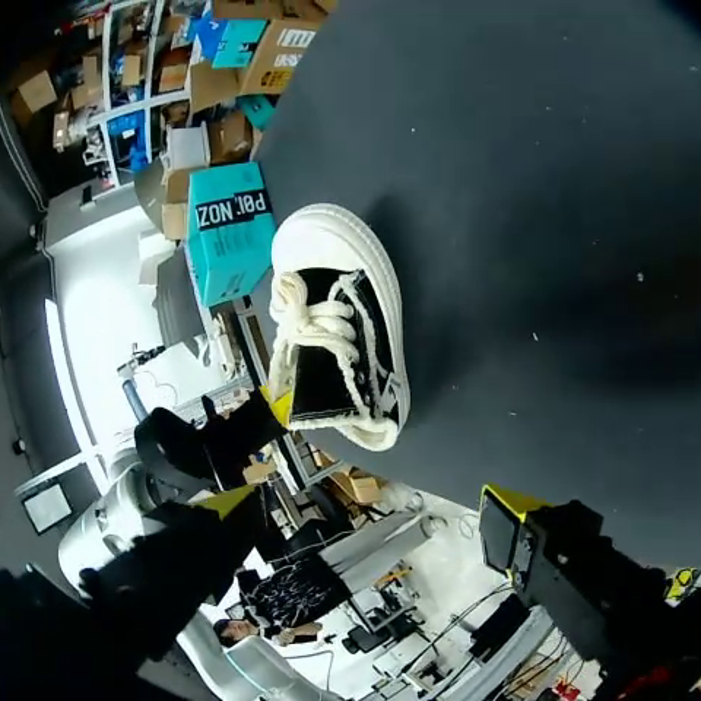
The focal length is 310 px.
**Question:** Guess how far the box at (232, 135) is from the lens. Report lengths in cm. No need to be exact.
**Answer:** 128 cm

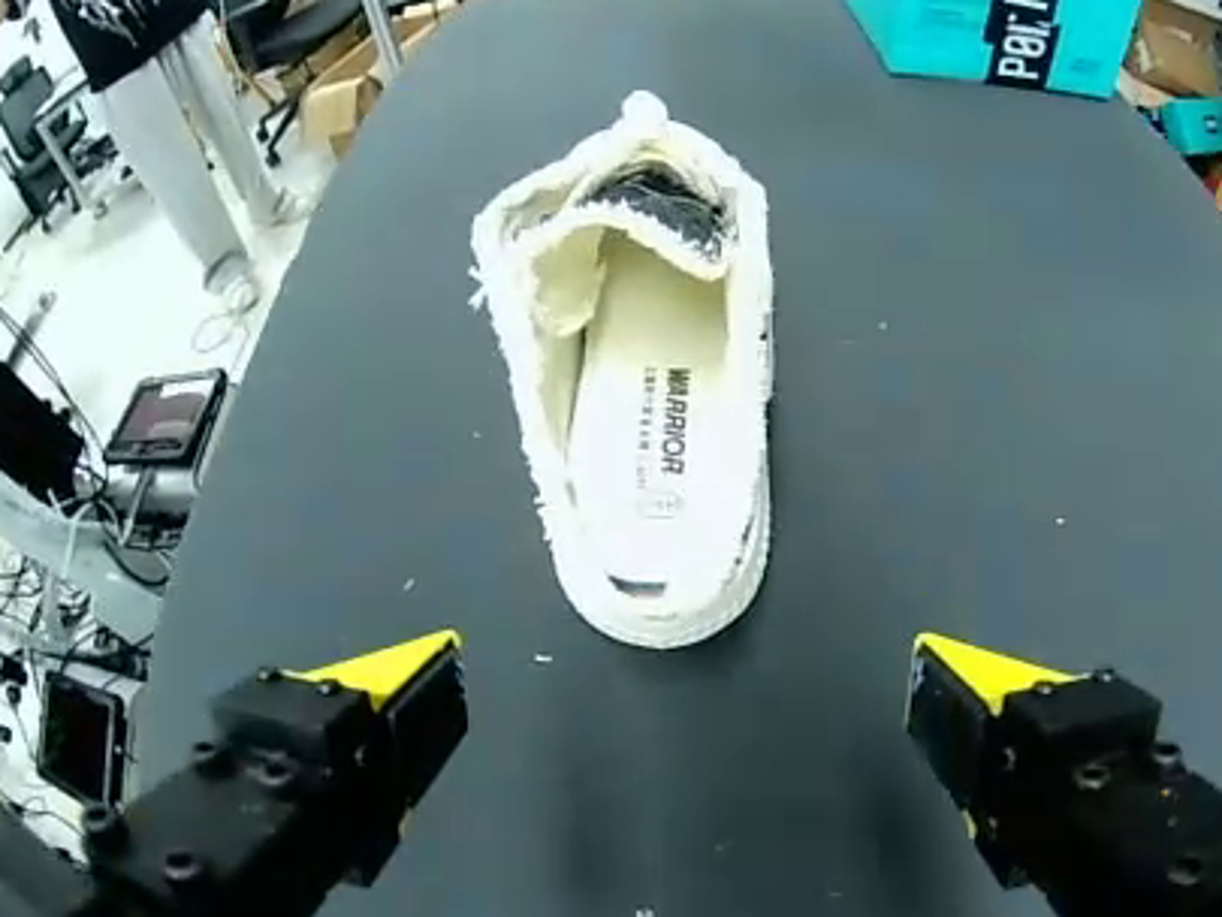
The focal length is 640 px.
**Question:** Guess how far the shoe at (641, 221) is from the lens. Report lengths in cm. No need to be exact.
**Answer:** 18 cm

